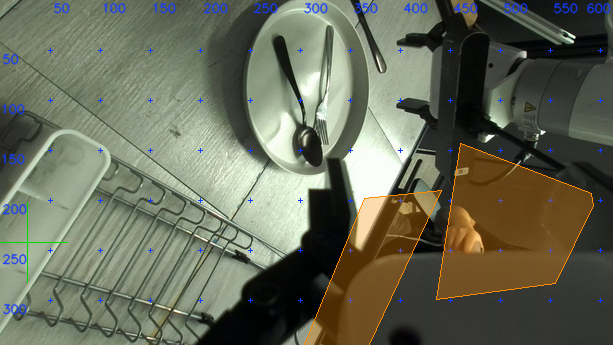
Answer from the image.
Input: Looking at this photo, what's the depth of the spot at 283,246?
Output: 57.3 centimeters
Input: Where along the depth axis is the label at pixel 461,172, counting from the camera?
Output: 43.7 centimeters
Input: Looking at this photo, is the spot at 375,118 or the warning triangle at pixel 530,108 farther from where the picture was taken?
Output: The spot at 375,118
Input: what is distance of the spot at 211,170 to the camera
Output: 46.2 centimeters
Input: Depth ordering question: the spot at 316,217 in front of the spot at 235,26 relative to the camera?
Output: Yes
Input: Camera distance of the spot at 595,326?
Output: 6.6 centimeters
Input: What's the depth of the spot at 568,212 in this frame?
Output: 13.9 centimeters
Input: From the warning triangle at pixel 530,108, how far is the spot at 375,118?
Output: 31.1 centimeters
